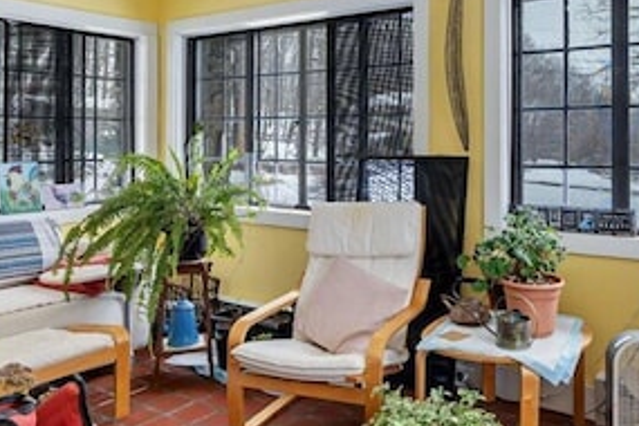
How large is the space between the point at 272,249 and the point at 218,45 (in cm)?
158

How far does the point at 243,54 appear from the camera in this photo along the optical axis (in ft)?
14.5

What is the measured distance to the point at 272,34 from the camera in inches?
166

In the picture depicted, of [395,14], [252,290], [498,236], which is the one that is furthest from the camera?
[252,290]

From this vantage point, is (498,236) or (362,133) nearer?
(498,236)

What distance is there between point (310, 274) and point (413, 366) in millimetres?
728

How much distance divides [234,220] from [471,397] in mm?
1784

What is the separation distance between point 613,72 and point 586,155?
16.9 inches

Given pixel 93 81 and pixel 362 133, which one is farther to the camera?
pixel 93 81

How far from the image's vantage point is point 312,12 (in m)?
3.77

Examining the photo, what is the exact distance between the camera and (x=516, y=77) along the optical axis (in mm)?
3077

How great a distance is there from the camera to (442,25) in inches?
126

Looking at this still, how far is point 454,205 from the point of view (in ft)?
10.4

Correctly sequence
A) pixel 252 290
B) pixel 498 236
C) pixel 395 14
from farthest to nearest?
pixel 252 290
pixel 395 14
pixel 498 236

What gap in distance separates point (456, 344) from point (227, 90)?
2.75m

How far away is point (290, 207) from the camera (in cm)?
424

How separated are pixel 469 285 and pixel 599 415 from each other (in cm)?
83

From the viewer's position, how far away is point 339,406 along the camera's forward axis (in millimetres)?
3208

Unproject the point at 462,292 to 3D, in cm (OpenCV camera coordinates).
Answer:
(77, 40, 321)

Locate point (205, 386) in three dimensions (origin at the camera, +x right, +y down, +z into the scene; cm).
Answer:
(-57, 89, 352)

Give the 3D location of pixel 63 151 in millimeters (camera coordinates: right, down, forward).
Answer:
(-1686, -451, 4433)

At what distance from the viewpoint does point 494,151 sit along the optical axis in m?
3.08
